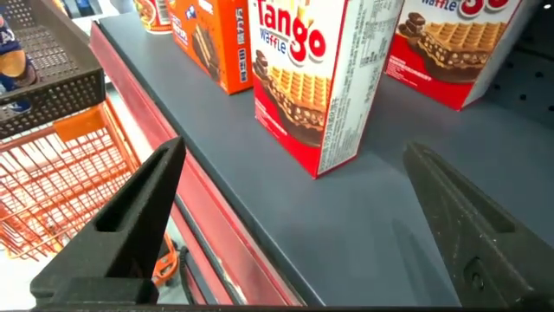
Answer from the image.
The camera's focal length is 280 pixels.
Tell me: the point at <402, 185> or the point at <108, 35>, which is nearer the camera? The point at <402, 185>
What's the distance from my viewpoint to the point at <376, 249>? 20.4 centimeters
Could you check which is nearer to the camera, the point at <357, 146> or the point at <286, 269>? The point at <286, 269>
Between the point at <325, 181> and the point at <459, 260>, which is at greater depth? The point at <325, 181>
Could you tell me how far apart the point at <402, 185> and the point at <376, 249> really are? 6.7 centimeters
